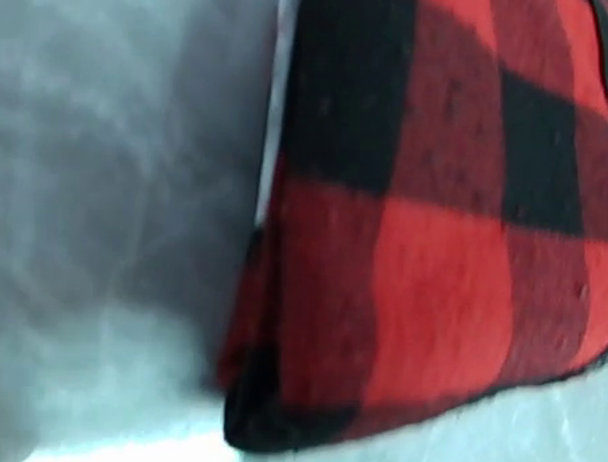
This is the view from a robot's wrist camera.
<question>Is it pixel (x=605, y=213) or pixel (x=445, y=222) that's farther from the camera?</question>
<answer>Between pixel (x=445, y=222) and pixel (x=605, y=213), the one that lies farther from the camera is pixel (x=605, y=213).</answer>
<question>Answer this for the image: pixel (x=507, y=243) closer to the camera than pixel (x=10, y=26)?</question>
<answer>no</answer>
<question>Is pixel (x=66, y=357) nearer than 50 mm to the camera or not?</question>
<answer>no</answer>
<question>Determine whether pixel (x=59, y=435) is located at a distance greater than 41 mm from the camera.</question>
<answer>yes</answer>
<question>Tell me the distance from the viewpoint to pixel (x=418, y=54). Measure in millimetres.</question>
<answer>The camera is separated from pixel (x=418, y=54) by 103 mm.</answer>
